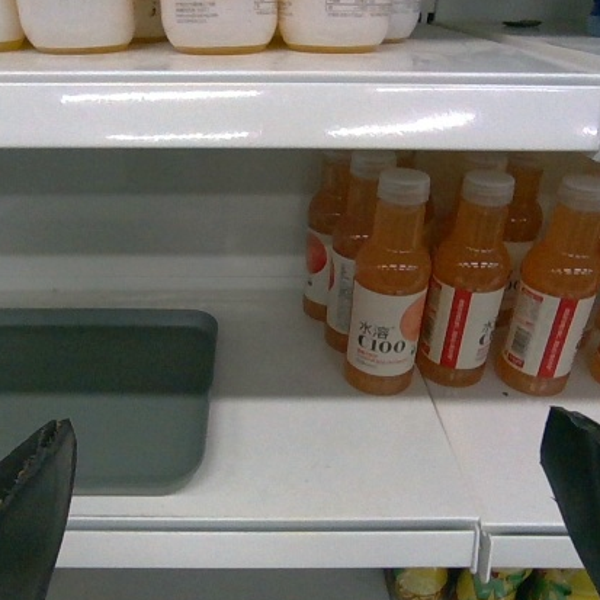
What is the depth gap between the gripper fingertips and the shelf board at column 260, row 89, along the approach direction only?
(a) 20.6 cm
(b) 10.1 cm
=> (a) 20.6 cm
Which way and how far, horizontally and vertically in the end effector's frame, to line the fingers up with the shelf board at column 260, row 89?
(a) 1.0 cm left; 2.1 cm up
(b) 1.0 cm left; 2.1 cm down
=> (a) 1.0 cm left; 2.1 cm up
